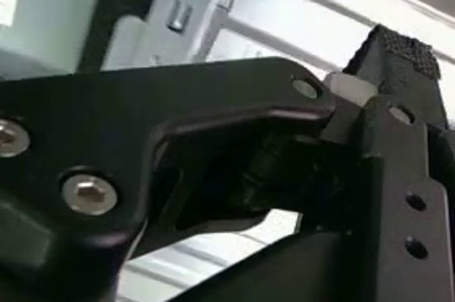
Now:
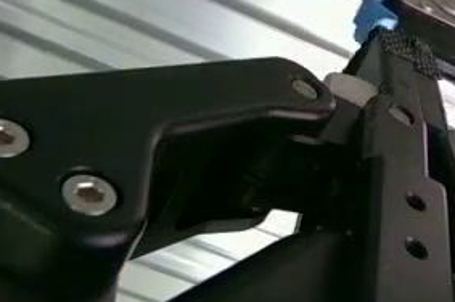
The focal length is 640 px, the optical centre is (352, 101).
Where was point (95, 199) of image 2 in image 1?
on the gripper
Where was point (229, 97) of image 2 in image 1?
on the gripper
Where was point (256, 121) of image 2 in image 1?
on the gripper
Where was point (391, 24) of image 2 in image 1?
out of view
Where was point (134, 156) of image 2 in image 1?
on the gripper
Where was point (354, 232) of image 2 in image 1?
on the gripper
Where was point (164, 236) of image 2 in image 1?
on the gripper
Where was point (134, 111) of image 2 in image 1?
on the gripper
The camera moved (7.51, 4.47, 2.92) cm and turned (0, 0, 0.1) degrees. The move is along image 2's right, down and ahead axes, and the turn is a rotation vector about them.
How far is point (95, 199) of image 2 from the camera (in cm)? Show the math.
Match in image 1: it moves with the camera, so can't triangulate
Depth by eye ≈ 7.3 cm
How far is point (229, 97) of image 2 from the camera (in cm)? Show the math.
Match in image 1: it moves with the camera, so can't triangulate
Depth by eye ≈ 10.2 cm
